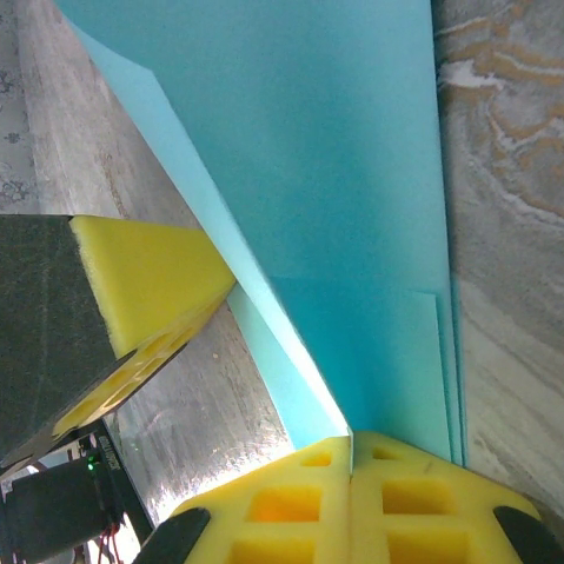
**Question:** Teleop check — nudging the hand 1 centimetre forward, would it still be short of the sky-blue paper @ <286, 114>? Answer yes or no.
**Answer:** yes

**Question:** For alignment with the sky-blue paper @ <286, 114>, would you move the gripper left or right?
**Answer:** I'd say left.

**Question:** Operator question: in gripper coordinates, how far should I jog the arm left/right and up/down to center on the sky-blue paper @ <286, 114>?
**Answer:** Move the gripper 0.012 m to the left and 0.064 m up.

